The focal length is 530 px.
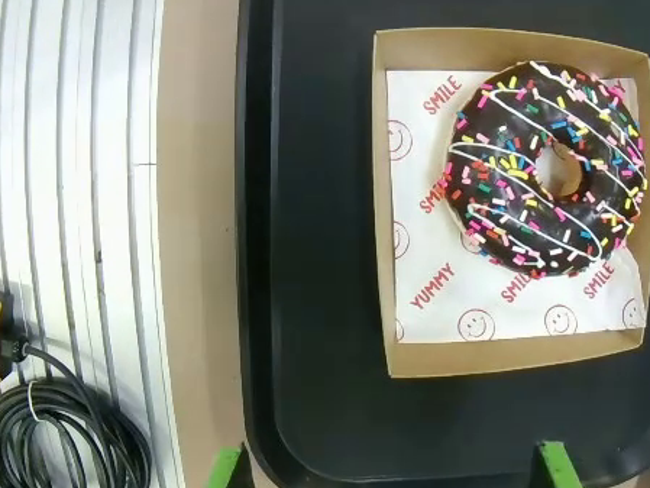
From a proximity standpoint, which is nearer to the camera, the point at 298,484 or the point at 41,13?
the point at 298,484

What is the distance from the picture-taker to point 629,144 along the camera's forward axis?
0.191 metres

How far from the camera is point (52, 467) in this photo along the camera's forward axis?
1.229 feet

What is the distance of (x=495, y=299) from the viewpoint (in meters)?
0.218

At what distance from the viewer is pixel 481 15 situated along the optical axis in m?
0.202

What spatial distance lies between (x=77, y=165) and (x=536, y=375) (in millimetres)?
324

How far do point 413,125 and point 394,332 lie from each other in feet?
0.286

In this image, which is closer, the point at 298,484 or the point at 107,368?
the point at 298,484

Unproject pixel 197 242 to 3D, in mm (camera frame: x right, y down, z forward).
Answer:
(-56, -1, 227)

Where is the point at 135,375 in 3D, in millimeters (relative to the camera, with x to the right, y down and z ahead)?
(-145, 96, 373)

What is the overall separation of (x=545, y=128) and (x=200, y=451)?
215mm

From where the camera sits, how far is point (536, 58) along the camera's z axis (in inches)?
7.79

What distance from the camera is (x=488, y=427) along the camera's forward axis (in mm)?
227

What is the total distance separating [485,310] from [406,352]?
39 millimetres

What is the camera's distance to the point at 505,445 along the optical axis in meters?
0.228

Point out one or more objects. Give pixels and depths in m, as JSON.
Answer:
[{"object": "black tray", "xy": [306, 226], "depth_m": 0.222}]

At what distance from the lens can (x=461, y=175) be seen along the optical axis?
20.2 centimetres

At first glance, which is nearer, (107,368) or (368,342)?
(368,342)
